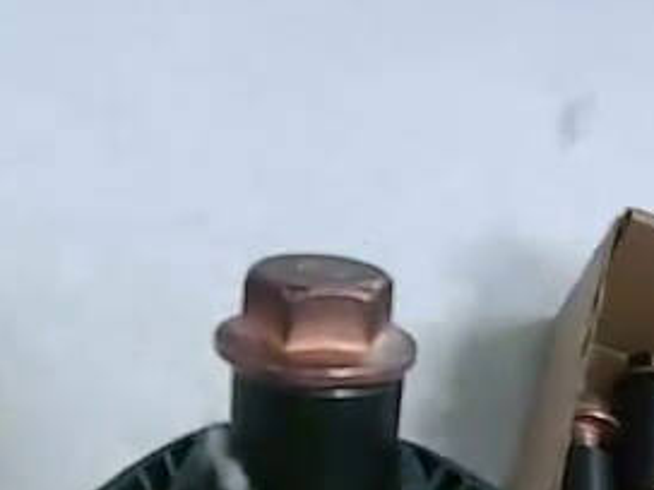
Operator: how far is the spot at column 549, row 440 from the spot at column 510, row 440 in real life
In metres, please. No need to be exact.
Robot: 0.03 m.
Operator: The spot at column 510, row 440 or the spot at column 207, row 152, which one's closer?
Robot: The spot at column 510, row 440.
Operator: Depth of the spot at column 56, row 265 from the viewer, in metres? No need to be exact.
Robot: 0.30 m.
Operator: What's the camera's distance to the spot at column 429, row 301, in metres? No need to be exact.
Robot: 0.31 m.
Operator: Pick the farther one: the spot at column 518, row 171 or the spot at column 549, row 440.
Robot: The spot at column 518, row 171.
